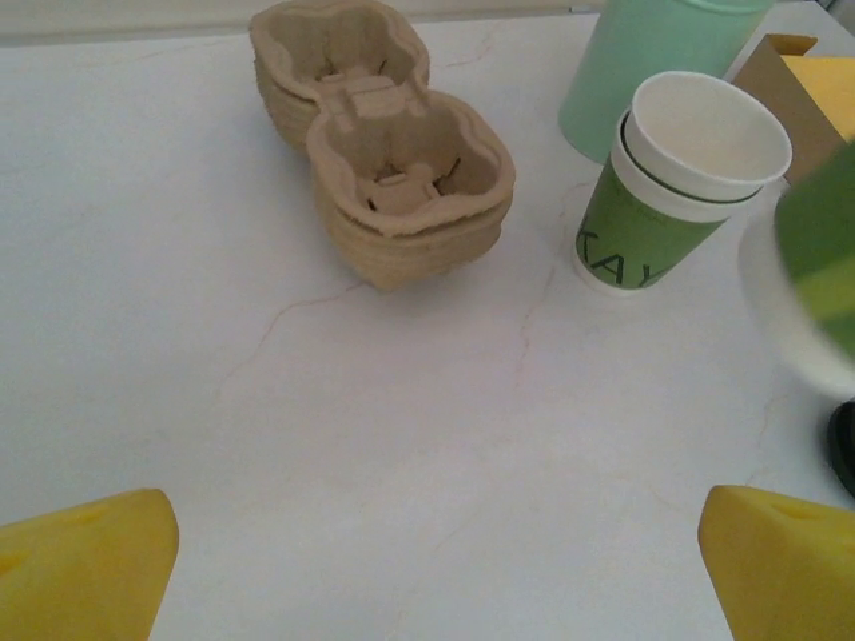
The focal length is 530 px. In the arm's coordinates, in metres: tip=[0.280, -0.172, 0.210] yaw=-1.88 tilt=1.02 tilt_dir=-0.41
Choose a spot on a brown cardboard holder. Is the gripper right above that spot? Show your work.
Brown cardboard holder: pixel (410, 170)
Spot straight below the gripper: (375, 600)
Gap right in the picture ~ 0.008 m
Gap up in the picture ~ 0.241 m
Picture right, in the arm's axes = (cos(yaw), sin(yaw)) = (cos(-1.88), sin(-1.88)) = (-0.304, -0.953)
Picture up, in the arm's axes = (-sin(yaw), cos(yaw)) = (0.953, -0.304)
Move = gap right * picture right + gap up * picture up = 0.008 * (-0.304, -0.953) + 0.241 * (0.953, -0.304) = (0.227, -0.081) m
Goal = tip + move = (0.280, -0.172) + (0.227, -0.081) = (0.507, -0.253) m
Length of the move = sqrt(0.227**2 + (-0.081)**2) = 0.241 m
Lined up (within 0.02 m)? 0.241 >= 0.02, so no
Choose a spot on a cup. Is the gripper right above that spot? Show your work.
Cup: pixel (704, 136)
Spot straight below the gripper: (375, 600)
Gap right in the picture ~ 0.173 m
Gap up in the picture ~ 0.230 m
Picture right, in the arm's axes = (cos(yaw), sin(yaw)) = (cos(-1.88), sin(-1.88)) = (-0.304, -0.953)
Picture up, in the arm's axes = (-sin(yaw), cos(yaw)) = (0.953, -0.304)
Move = gap right * picture right + gap up * picture up = 0.173 * (-0.304, -0.953) + 0.230 * (0.953, -0.304) = (0.167, -0.235) m
Goal = tip + move = (0.280, -0.172) + (0.167, -0.235) = (0.447, -0.407) m
Length of the move = sqrt(0.167**2 + (-0.235)**2) = 0.288 m
Lined up (within 0.02 m)? 0.288 >= 0.02, so no
